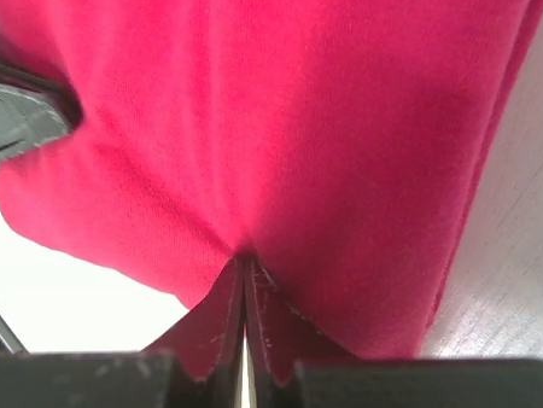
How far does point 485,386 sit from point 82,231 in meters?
0.17

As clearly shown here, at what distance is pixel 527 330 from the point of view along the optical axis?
0.12 m

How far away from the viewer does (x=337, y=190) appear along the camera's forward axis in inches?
4.99

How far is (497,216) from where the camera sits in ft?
0.37

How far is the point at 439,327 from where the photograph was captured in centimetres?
13.2

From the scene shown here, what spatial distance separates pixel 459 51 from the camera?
101 mm

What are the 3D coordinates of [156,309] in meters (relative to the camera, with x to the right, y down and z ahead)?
(-0.059, 0.053, 0.232)

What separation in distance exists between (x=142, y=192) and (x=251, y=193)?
46mm

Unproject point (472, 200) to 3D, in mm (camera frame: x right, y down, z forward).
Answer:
(48, -1, 114)

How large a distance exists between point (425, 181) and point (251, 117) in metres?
0.05

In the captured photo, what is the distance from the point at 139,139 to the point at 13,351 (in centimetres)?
41.1

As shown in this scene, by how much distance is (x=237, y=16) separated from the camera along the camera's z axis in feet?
0.39

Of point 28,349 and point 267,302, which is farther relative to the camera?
point 28,349

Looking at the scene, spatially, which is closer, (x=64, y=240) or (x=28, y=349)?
(x=64, y=240)

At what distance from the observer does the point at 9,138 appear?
153mm

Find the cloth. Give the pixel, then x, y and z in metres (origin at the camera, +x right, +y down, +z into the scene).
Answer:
(284,75), at (0.003, -0.033, 0.120)

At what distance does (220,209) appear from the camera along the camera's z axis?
0.15 metres

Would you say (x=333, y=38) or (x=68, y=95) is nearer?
(x=333, y=38)
